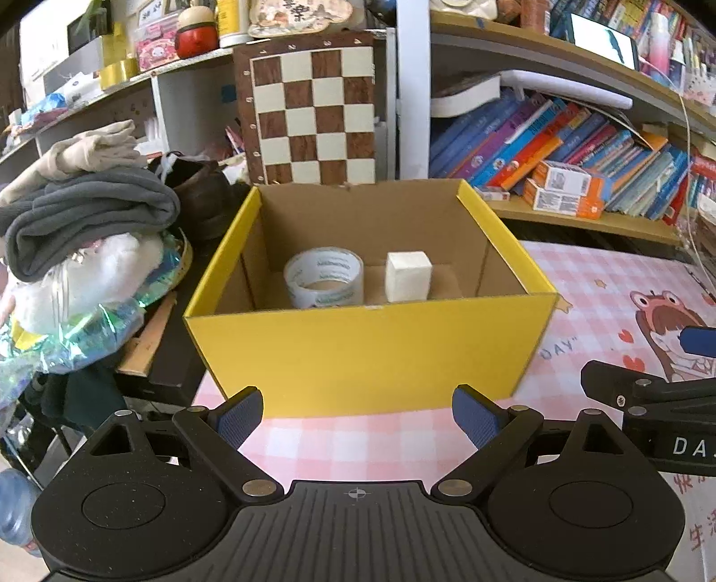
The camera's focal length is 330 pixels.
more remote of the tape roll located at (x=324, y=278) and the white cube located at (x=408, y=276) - The tape roll
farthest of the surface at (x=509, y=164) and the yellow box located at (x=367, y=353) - The surface at (x=509, y=164)
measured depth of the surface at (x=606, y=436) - 7 centimeters
